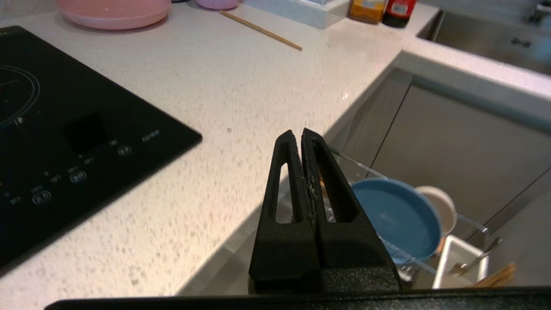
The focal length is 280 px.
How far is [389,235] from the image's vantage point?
53.2 cm

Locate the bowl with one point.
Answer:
(443, 207)

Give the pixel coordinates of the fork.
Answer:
(473, 259)

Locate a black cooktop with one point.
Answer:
(64,134)

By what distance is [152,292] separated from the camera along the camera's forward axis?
0.196 meters

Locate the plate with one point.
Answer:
(394,217)

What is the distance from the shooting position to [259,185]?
0.889 ft
